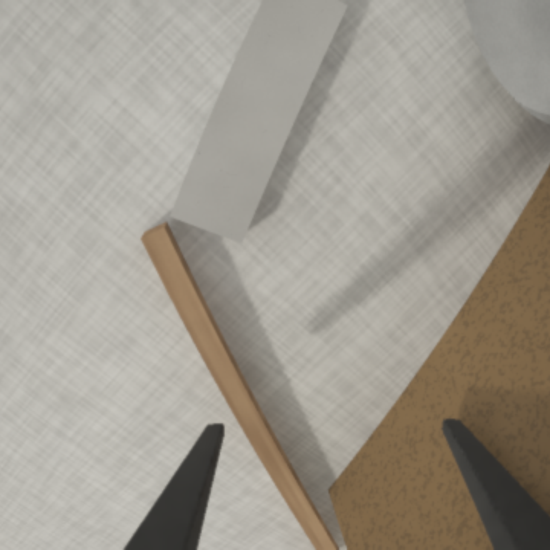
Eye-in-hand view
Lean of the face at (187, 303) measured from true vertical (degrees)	90
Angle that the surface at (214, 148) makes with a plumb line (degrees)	90
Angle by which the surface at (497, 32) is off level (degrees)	90
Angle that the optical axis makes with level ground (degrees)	70
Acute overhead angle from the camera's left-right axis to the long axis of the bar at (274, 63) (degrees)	67
